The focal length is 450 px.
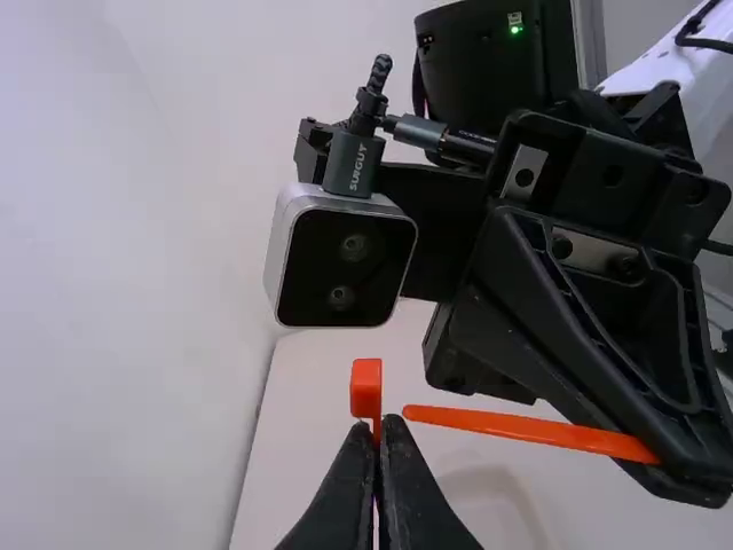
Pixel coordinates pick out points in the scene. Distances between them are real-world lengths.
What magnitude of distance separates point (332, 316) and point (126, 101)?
0.792 metres

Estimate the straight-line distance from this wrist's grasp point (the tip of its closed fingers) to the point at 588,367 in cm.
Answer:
4.9

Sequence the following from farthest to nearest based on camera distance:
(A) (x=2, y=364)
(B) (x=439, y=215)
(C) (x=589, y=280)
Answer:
(A) (x=2, y=364), (B) (x=439, y=215), (C) (x=589, y=280)

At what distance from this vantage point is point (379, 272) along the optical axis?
0.469 feet

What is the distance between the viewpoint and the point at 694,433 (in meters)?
0.085

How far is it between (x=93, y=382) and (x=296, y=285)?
46.7 cm

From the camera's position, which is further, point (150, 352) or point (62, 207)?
point (150, 352)

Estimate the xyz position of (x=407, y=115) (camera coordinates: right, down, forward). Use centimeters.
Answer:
(1.2, -6.5, 17.7)

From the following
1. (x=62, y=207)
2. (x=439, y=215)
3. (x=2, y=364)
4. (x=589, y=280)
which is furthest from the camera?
(x=62, y=207)

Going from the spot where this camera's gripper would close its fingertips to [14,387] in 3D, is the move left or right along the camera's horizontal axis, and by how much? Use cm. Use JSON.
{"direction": "left", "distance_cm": 32.5}

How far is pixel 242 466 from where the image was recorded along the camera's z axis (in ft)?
2.401

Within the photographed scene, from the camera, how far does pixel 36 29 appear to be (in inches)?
23.07

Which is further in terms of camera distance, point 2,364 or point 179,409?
point 179,409

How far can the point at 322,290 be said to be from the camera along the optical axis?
13.9 centimetres

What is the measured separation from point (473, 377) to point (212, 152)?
844mm

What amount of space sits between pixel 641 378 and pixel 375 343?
840 mm

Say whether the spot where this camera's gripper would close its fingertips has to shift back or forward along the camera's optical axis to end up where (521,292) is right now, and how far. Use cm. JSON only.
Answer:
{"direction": "forward", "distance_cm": 2.4}

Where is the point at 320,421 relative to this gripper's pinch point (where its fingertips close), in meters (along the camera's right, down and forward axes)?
(-0.096, 0.207, 0.666)

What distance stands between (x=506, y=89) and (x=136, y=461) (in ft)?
1.775

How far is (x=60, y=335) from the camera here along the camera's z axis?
464mm

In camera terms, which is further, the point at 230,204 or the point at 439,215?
the point at 230,204

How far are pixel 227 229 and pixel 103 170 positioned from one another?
326 millimetres

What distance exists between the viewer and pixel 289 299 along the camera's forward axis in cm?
13.7

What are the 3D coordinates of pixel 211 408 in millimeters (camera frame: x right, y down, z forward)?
(-260, 203, 700)

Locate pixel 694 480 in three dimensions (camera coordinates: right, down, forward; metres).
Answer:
(0.057, 0.036, 0.079)

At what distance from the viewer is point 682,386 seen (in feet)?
0.322

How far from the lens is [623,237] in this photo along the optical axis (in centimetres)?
14.1
